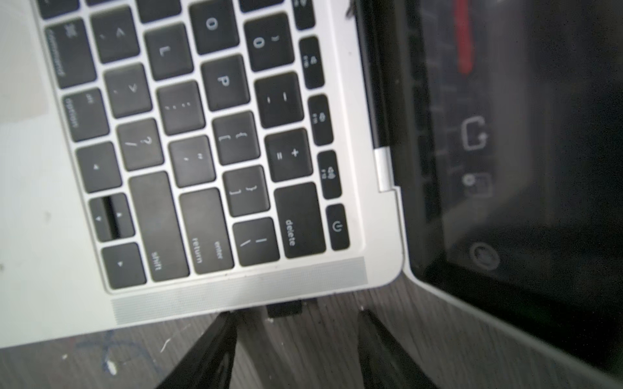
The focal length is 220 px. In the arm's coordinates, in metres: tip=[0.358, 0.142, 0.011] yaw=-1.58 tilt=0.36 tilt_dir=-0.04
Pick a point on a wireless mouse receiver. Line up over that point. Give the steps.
Wireless mouse receiver: at (284, 308)
Where the gripper would land: (301, 319)
Gap right in the picture ≈ -0.007 m
Gap up in the picture ≈ 0.007 m
Picture right, in the arm's axes = (cos(yaw), sin(yaw)) = (cos(-1.58), sin(-1.58)) = (-0.009, -1.000)
Picture up, in the arm's axes = (-sin(yaw), cos(yaw)) = (1.000, -0.009)
Move = gap right × picture right + gap up × picture up = -0.007 × (-0.009, -1.000) + 0.007 × (1.000, -0.009) = (0.007, 0.007) m
New position = tip + move = (0.358, 0.142) + (0.007, 0.007) = (0.365, 0.149) m
Length of the move = √(0.007² + 0.007²) = 0.010 m
Lined up before the move (within 0.02 m)? 0.010 < 0.02, so yes
